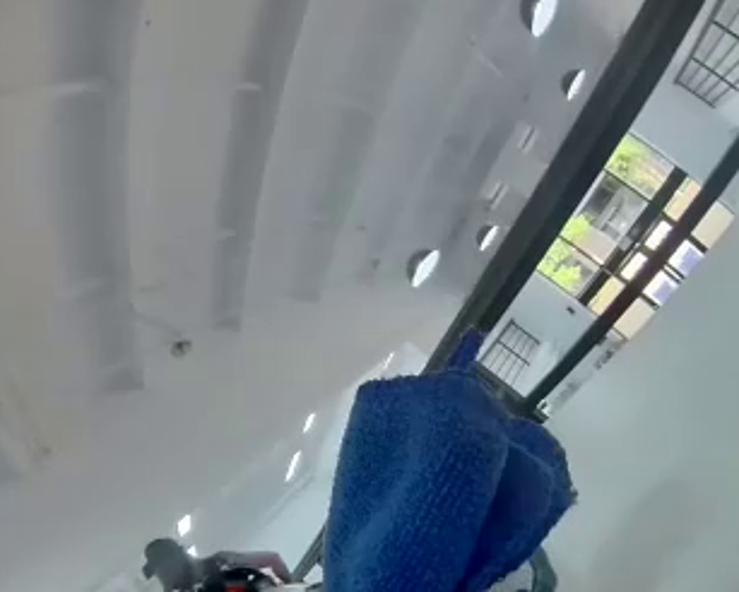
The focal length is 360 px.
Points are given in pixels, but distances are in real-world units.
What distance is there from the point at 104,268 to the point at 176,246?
788mm

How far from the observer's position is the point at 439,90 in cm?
530.3

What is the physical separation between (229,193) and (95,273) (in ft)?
5.10

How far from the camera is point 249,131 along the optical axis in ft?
11.78

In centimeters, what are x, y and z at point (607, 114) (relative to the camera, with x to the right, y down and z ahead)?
(38.2, -32.3, 55.3)

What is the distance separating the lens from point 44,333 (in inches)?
96.85

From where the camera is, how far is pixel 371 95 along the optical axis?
181.41 inches

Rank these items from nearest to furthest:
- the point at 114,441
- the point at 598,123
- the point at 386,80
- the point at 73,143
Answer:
the point at 598,123, the point at 73,143, the point at 114,441, the point at 386,80

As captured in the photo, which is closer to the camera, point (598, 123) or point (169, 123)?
point (598, 123)

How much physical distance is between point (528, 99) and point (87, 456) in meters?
8.22

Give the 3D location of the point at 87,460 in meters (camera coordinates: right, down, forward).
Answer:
(-2.899, 1.470, 2.865)

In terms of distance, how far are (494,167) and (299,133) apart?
4122mm

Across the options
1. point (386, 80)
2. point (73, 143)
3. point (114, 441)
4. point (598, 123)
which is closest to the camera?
point (598, 123)

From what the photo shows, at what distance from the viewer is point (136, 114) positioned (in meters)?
2.49

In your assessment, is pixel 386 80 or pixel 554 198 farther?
pixel 386 80

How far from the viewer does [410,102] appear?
200.16 inches

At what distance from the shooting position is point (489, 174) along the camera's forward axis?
6.90 m

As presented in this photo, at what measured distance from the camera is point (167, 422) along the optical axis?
141.42 inches

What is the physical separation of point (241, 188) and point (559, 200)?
377.2 cm

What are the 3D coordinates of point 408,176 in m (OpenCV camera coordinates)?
(0.608, -1.927, 6.046)

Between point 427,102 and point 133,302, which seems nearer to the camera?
point 133,302

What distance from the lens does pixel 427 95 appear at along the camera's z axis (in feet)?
17.10

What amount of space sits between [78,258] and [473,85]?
227.91 inches
